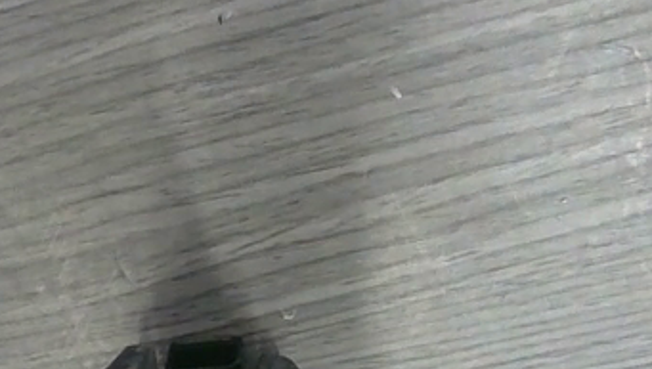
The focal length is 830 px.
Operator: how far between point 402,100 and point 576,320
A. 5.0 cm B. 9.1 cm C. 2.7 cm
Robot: A.
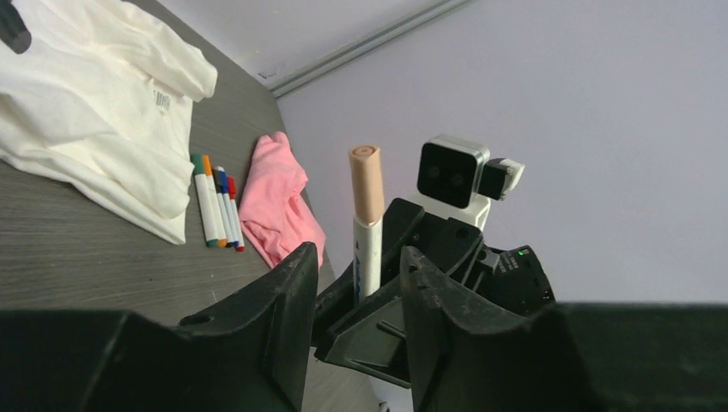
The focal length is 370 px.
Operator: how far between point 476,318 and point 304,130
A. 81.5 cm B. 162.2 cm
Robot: A.
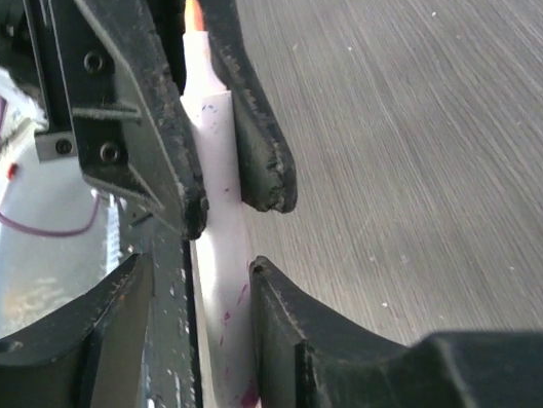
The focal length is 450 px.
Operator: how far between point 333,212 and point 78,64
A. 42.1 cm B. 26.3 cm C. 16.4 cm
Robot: B.
